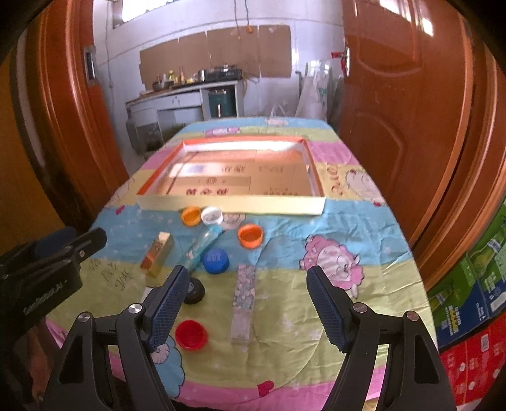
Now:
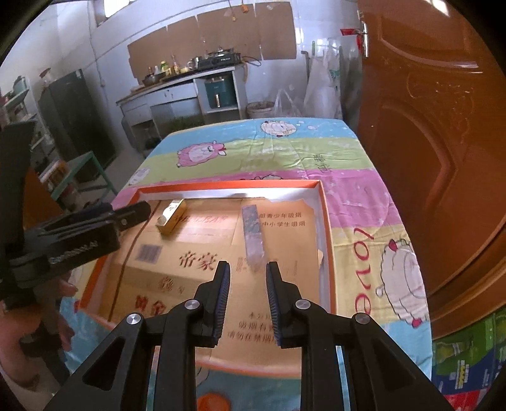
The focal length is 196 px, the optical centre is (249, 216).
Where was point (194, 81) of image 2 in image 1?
[200, 90]
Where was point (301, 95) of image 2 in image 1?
[293, 109]
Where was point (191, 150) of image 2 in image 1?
[214, 130]
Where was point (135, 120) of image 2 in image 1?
[141, 122]
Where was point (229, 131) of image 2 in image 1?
[241, 122]
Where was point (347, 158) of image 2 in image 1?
[323, 137]
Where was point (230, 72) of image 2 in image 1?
[232, 85]
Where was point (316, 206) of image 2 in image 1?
[303, 151]
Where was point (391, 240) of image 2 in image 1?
[352, 169]
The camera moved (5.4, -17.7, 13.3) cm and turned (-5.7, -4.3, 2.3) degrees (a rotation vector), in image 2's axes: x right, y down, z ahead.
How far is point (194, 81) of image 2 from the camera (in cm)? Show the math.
Match in image 1: (200, 90)
Lens distortion: too large to triangulate
Depth ≈ 123.1 cm
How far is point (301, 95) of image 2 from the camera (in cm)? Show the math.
Match in image 1: (293, 109)
Lens distortion: too large to triangulate
Depth ≈ 155.9 cm
